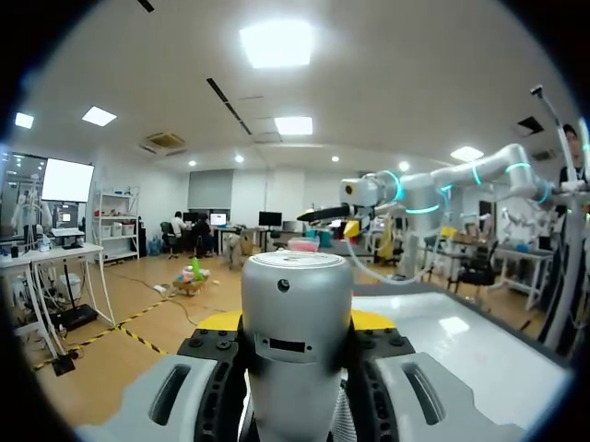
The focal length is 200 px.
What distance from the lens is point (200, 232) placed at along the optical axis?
170.97 inches

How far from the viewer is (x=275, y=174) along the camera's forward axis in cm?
484.6

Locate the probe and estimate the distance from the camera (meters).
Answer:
[297,342], 0.067 meters

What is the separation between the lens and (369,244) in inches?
183.69

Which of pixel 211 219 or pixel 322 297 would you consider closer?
pixel 322 297

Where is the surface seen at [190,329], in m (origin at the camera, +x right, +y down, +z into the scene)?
(-0.985, 0.916, 1.388)

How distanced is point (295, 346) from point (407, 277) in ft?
7.964

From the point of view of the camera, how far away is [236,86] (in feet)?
6.100

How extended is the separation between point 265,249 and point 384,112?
3.677 m

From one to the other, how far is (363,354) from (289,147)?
4.165 m

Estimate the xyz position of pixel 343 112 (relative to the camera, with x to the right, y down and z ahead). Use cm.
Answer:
(65.7, -173.2, 252.0)

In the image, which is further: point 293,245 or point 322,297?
point 293,245

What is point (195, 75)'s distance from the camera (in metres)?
1.482

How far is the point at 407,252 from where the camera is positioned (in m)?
2.050

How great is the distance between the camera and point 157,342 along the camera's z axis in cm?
105.2

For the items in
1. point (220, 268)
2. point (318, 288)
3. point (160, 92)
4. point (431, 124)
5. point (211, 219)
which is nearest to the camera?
point (318, 288)

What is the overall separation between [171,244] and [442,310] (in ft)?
16.391

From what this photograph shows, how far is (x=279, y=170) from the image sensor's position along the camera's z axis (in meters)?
4.857
